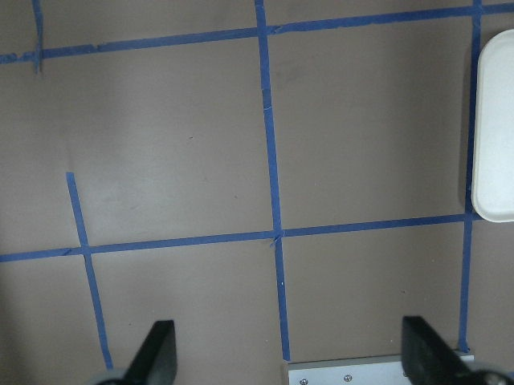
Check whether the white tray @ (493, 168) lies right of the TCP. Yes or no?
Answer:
Yes
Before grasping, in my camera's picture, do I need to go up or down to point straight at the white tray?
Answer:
up
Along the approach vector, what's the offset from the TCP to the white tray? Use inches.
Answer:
11.7
